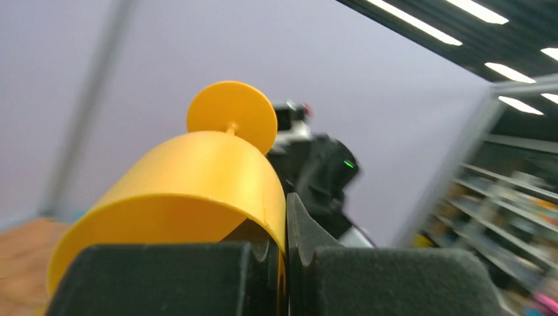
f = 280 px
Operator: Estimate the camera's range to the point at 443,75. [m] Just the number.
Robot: 0.750
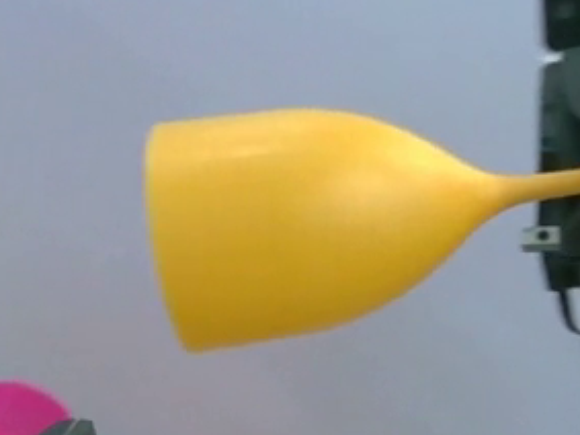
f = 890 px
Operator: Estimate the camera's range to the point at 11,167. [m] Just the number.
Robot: 0.873
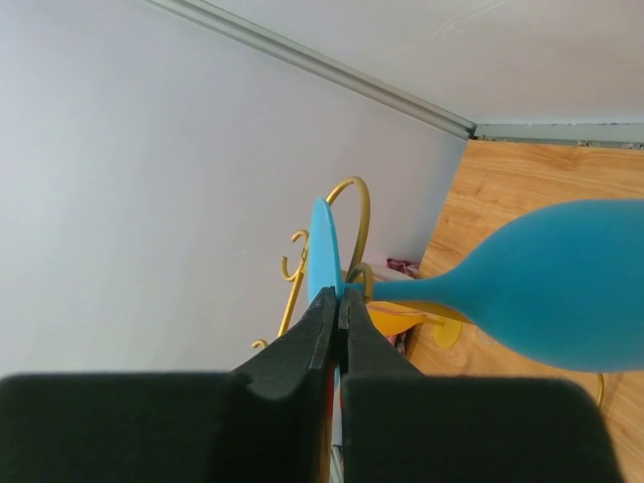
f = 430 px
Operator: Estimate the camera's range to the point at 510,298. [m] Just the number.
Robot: 0.162
